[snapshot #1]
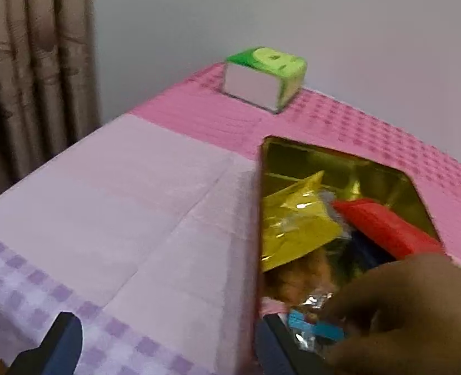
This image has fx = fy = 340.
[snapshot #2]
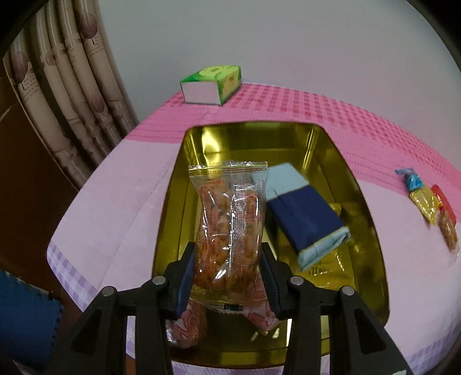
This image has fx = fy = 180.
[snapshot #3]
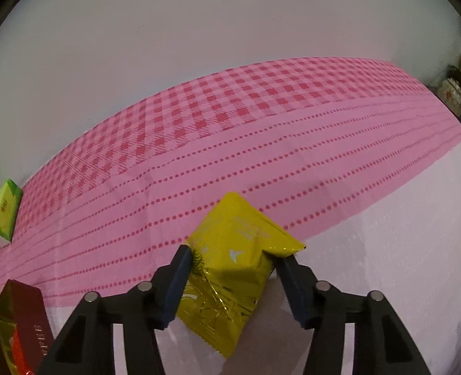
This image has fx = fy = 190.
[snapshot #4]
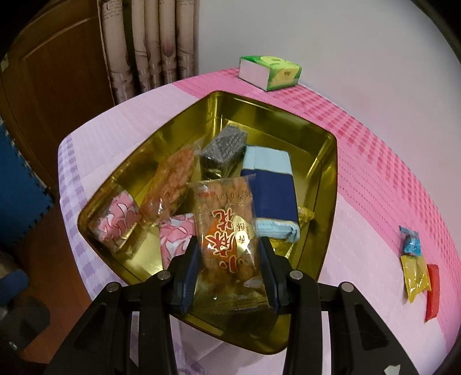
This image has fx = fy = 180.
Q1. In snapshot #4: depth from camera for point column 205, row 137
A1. 0.231 m

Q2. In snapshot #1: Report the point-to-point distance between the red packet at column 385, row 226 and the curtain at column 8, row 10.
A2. 0.744 m

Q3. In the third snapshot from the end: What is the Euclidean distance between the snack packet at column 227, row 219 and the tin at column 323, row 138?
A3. 0.169 m

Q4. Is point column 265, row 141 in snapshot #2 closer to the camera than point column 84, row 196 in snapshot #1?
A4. Yep

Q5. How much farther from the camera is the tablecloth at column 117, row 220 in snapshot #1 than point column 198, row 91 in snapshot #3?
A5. 0.037 m

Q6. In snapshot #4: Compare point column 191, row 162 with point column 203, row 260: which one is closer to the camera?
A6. Point column 203, row 260

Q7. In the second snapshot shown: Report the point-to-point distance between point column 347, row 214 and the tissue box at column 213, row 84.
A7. 0.326 m

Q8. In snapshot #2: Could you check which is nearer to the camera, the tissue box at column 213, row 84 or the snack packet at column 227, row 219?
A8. The snack packet

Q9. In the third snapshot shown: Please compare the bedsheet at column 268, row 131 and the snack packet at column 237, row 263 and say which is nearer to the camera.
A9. The snack packet

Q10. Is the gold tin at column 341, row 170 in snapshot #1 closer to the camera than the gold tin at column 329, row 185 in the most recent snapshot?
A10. Nope

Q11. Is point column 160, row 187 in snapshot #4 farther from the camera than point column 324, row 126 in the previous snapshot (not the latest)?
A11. Nope

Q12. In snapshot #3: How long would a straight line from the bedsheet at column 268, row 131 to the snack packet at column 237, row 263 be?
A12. 0.131 m

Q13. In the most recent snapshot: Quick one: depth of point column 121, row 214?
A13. 0.127 m

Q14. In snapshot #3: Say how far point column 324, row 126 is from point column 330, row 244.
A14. 0.119 m

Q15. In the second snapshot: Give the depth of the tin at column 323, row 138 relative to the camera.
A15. 0.190 m

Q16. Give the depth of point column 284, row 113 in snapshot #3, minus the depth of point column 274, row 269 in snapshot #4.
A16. 0.106 m

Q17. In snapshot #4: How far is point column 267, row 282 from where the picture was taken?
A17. 0.085 m

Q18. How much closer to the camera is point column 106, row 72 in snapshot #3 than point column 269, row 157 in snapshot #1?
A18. 0.135 m

